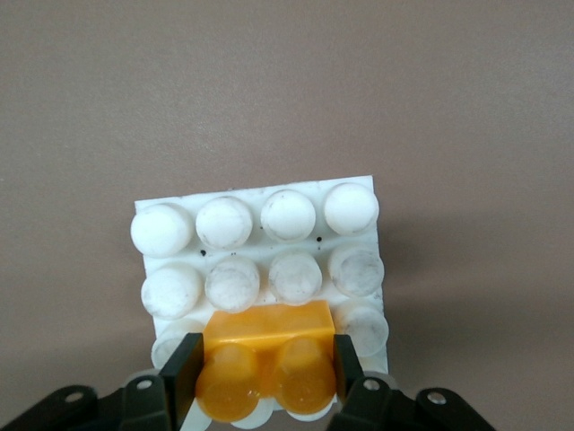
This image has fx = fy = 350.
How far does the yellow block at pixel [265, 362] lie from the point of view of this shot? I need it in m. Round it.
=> 0.15 metres
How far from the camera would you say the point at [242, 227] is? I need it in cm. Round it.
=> 17 centimetres
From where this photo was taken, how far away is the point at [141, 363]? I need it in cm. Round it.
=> 20 centimetres
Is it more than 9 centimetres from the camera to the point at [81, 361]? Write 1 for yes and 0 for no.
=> 1
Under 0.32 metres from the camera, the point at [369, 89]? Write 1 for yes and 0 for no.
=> 1
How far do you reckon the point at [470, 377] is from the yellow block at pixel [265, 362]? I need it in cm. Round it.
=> 14 centimetres
